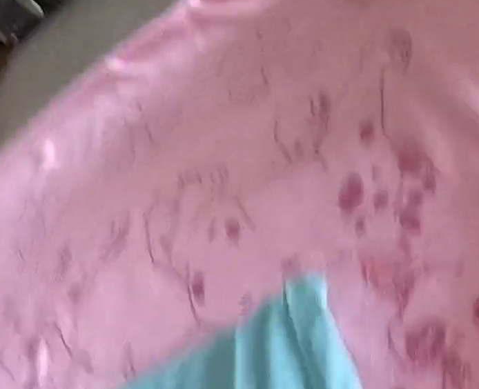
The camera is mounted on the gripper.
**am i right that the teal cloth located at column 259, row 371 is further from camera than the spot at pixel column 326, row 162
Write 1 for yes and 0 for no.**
0

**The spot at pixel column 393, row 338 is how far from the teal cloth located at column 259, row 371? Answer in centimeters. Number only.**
4.7

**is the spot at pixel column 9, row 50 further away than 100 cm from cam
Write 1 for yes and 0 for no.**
1

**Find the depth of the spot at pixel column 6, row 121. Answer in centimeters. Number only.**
162.5

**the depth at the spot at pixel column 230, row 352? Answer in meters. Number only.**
0.180

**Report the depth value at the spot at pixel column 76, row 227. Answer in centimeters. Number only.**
29.7

